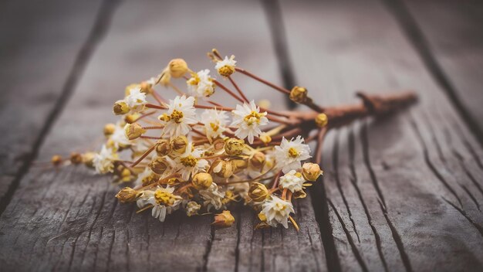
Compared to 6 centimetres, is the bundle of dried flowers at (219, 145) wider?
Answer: no
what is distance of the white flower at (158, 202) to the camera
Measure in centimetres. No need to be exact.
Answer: approx. 16 centimetres
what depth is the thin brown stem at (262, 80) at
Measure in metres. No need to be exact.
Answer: approx. 0.17 metres
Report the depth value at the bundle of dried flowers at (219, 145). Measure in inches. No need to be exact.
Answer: approx. 6 inches
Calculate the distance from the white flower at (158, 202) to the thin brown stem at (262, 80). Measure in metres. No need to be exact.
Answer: approx. 0.04 metres
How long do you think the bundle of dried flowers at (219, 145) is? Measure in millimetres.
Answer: approx. 84 millimetres
